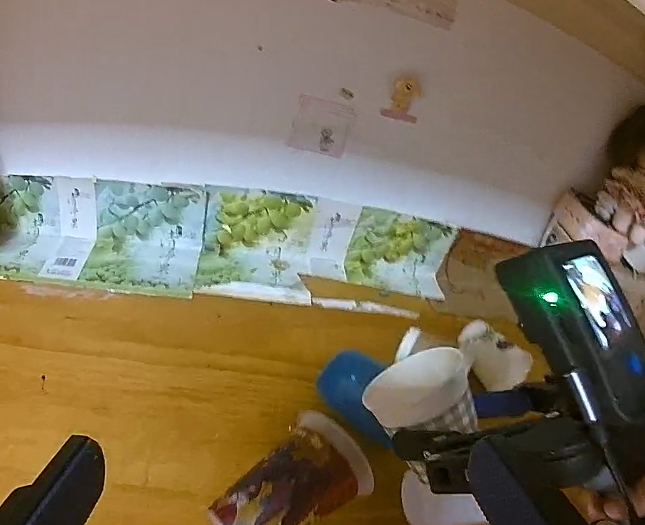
### Give the range difference of the point at (476, 207) relative to the point at (360, 134). In mm, please. Answer in JSON.
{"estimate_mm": 83}

### Which one is more distant from the lens: the point at (543, 265) or the point at (148, 171)? Answer in JSON.
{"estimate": "point at (148, 171)"}

### So how far away from us is the point at (18, 123) in this picture? In mm, please. Answer in JSON.
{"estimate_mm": 454}

